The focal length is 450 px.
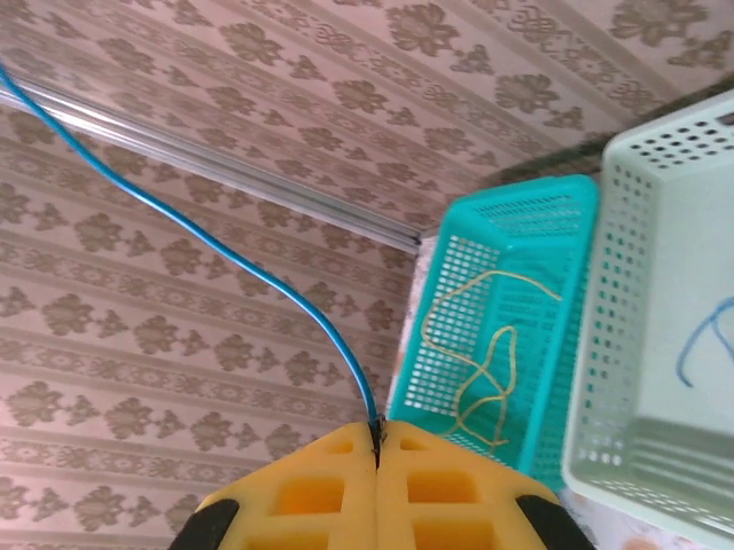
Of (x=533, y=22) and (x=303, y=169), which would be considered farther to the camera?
(x=303, y=169)

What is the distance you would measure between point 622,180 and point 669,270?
0.332 ft

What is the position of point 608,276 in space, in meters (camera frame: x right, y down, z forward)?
(0.229, 0.002, 0.428)

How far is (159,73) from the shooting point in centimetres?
59.6

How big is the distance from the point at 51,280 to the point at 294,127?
1.507 ft

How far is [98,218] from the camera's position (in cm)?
74.3

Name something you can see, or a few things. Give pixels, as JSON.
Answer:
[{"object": "thin blue cable", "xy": [266, 277]}]

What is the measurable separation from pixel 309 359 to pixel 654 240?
0.624 m

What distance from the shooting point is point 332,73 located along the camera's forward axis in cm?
52.0

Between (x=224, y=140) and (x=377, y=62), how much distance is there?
14.68 inches

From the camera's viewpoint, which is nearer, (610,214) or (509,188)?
(610,214)

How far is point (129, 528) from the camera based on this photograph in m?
0.720

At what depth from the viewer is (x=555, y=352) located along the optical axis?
15.95 inches

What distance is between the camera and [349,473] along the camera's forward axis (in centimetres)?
7.0

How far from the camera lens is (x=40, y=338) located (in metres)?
0.694

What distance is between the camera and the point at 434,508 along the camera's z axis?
6.1 cm

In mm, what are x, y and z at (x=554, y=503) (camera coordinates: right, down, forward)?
(25, 32, 61)

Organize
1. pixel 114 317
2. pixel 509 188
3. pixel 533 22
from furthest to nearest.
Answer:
pixel 114 317, pixel 509 188, pixel 533 22
